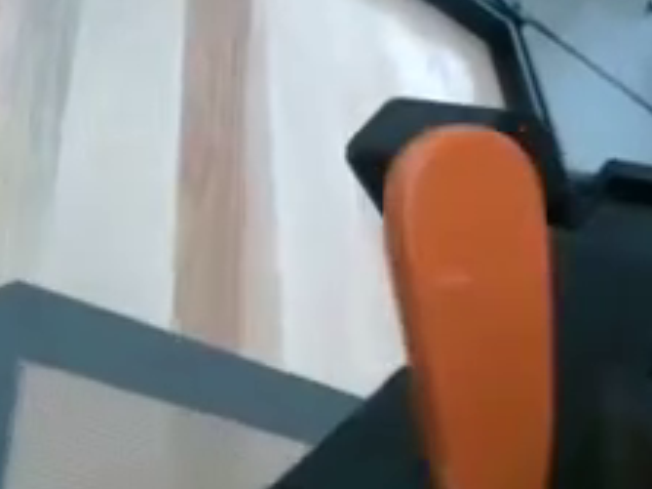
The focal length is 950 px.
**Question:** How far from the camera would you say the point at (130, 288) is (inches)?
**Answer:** 12.0 inches.

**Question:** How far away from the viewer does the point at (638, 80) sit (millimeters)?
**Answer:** 3783 millimeters.

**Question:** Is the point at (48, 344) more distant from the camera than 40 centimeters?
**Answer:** No.

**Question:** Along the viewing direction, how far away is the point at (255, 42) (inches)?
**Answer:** 17.2 inches.

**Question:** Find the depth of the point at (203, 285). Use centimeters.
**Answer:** 32.6 centimeters.

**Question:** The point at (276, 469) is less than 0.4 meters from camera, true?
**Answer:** Yes.

